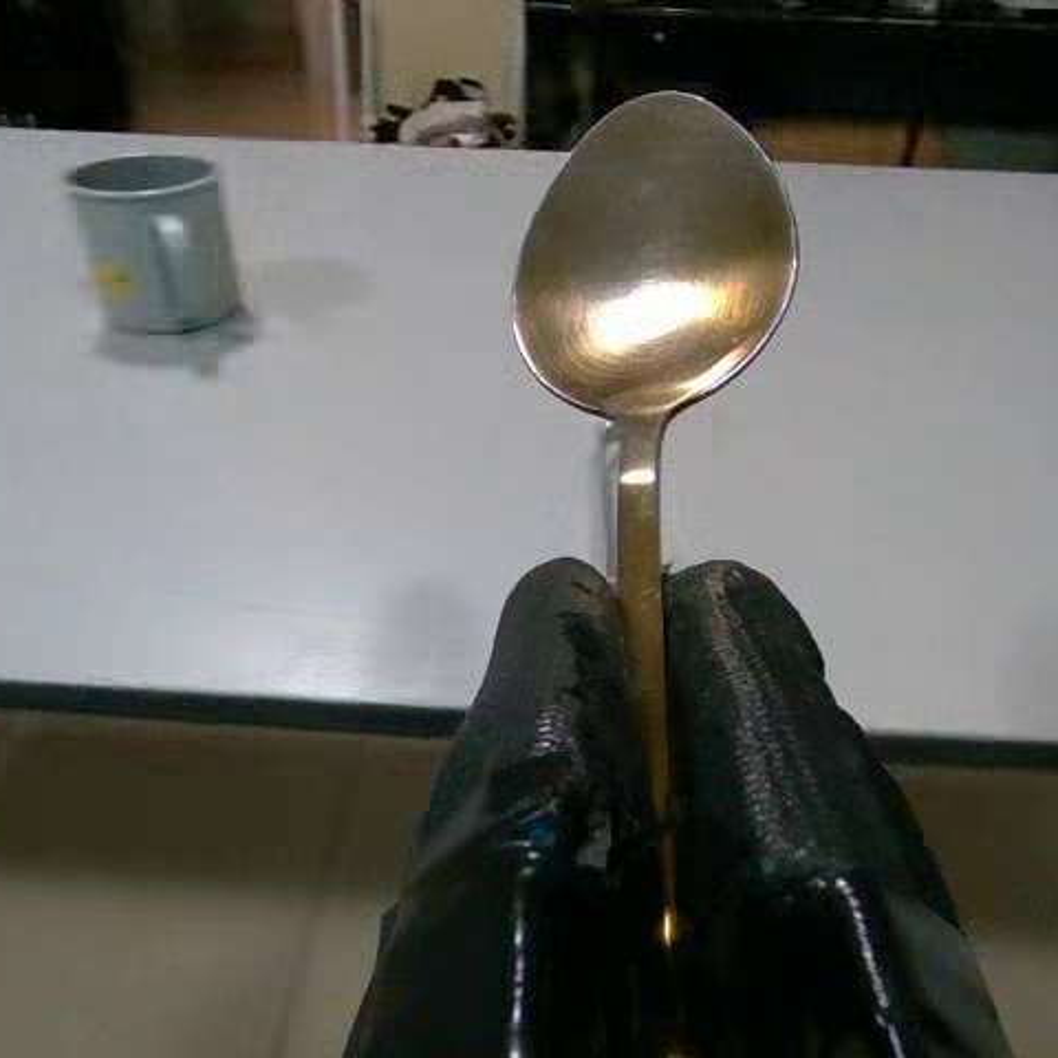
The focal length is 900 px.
For my lab report, what is the width of the grey mug, in metres?
Roughly 0.069 metres.
Need depth of the spoon from the camera. Answer in metres.
Roughly 0.126 metres.
How far does the grey mug lie from the point of view of this shot, in metres?
Roughly 0.445 metres.
